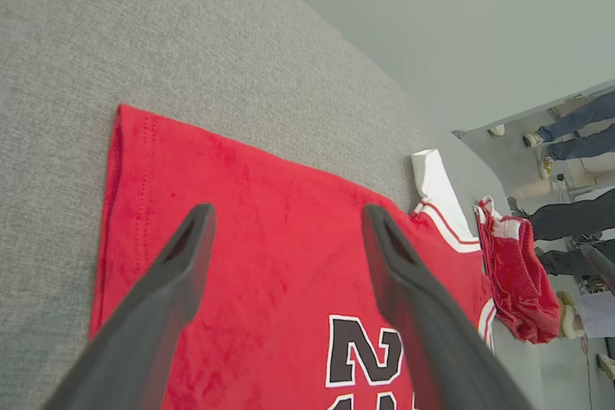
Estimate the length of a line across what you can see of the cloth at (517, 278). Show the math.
Real span ~ 19.5 cm
Endpoints: (487, 196), (541, 342)
Span in pixels = sqrt((541 - 487)**2 + (342 - 196)**2) = 156 px
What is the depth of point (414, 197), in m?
0.34
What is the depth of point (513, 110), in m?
0.81
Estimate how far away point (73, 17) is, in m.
0.17
